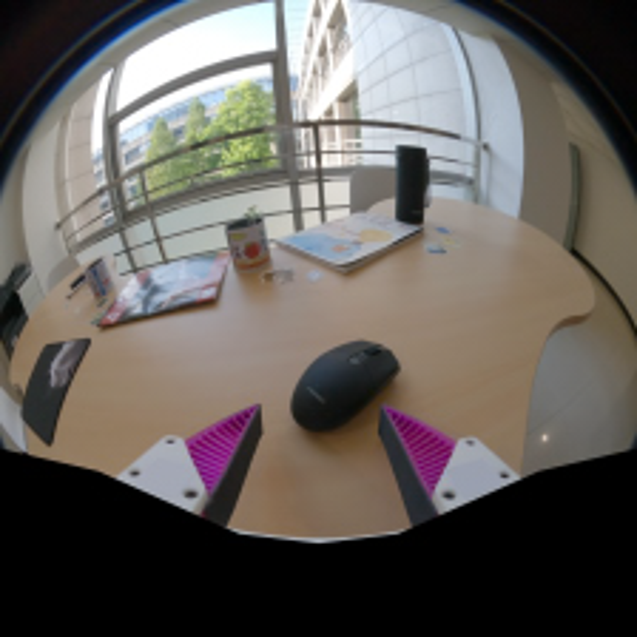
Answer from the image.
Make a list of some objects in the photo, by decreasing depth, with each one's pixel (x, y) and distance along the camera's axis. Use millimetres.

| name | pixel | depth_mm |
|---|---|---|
| white chair | [376, 183] | 1202 |
| black cylindrical speaker | [410, 163] | 491 |
| magazine | [348, 243] | 468 |
| magazine | [189, 282] | 409 |
| white printed mug | [245, 240] | 392 |
| black computer mouse | [334, 388] | 193 |

